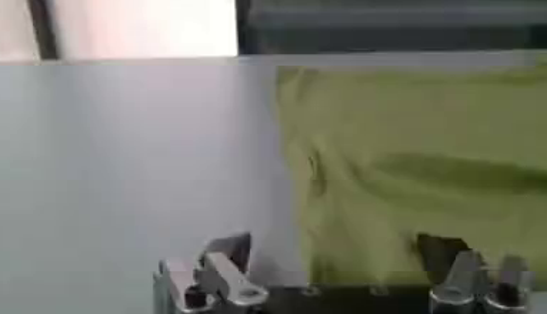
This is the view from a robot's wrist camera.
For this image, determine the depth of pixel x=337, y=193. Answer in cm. 28.0 cm
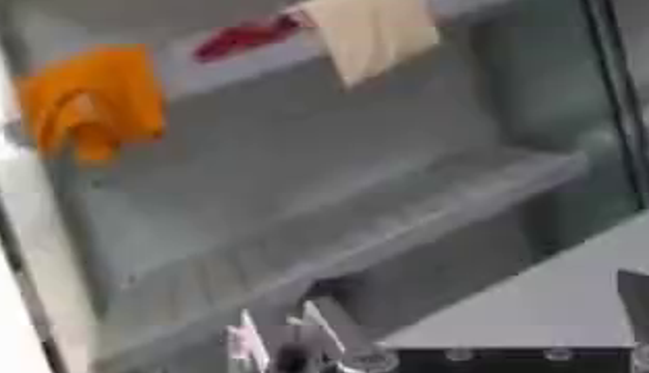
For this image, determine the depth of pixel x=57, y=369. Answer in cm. 99.5 cm
